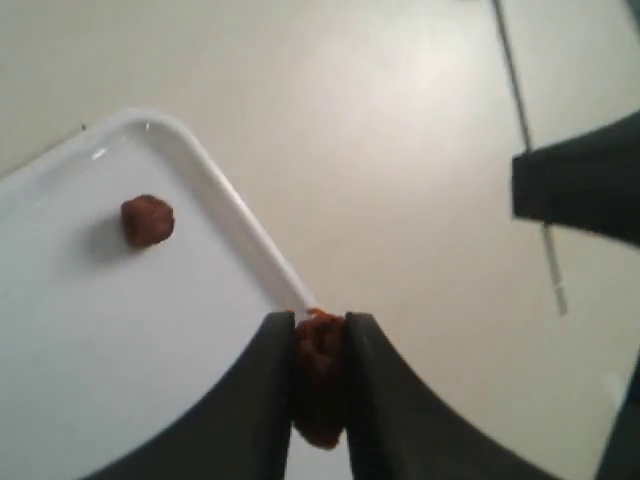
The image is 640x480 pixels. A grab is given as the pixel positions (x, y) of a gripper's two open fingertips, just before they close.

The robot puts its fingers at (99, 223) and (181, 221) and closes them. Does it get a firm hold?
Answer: Yes

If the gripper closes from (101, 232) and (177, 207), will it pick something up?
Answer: Yes

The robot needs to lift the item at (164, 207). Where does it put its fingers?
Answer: [[117, 182], [167, 261]]

